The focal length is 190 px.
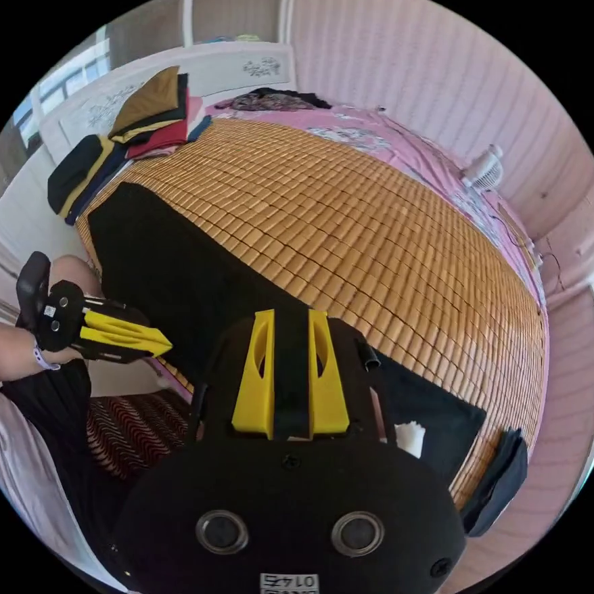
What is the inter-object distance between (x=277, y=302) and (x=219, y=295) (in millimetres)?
96

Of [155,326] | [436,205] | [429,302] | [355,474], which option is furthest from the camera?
[436,205]

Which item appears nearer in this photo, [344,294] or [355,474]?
[355,474]

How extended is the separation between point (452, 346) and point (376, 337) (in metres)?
0.181

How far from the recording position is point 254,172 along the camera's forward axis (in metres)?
0.462

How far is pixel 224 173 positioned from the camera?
1.494 ft

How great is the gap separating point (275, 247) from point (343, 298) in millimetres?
156

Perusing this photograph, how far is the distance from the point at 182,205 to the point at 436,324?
0.623m

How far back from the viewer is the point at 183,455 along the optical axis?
0.038 meters

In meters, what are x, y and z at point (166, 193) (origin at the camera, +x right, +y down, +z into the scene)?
(-0.356, -0.291, 0.407)

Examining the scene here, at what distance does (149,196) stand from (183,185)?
0.108 metres

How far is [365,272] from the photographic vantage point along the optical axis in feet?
1.123

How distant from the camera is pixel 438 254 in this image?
1.304 ft

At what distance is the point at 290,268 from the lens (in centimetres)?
33.2

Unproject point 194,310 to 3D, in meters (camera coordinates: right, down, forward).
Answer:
(-0.165, 0.019, 0.279)

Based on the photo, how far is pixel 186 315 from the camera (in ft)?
0.899

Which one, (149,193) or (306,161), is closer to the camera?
(149,193)

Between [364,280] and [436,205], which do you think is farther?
[436,205]

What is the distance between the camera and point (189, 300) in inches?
11.25

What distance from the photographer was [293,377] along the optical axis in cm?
25.2

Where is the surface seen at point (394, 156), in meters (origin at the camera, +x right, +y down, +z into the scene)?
(0.418, -0.612, 0.634)

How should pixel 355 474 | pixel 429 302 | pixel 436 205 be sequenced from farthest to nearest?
pixel 436 205, pixel 429 302, pixel 355 474

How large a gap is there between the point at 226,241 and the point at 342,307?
249 millimetres
